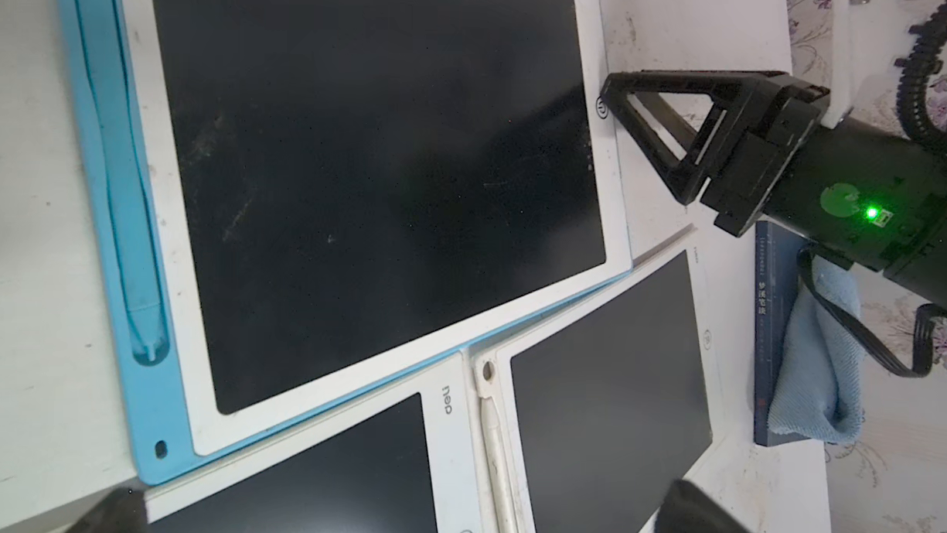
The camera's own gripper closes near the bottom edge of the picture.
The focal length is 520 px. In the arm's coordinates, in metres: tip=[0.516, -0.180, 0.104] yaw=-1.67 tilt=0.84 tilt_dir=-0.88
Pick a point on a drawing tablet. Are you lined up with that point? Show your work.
Drawing tablet: pixel (363, 118)
Where the gripper would land if it went straight down: (226, 402)
Error right in the image ≈ 0.052 m
Error up in the image ≈ 0.096 m
Image right, in the arm's axes = (cos(yaw), sin(yaw)) = (cos(-1.67), sin(-1.67)) = (-0.099, -0.995)
Image up, in the arm's axes = (-sin(yaw), cos(yaw)) = (0.995, -0.099)
Move = error right * image right + error up * image up = 0.052 * (-0.099, -0.995) + 0.096 * (0.995, -0.099) = (0.090, -0.061) m
Target = tip + move = (0.516, -0.180) + (0.090, -0.061) = (0.606, -0.241) m
Length of the move = sqrt(0.090^2 + (-0.061)^2) = 0.109 m
Lined up (within 0.02 m)? 0.109 >= 0.02, so no
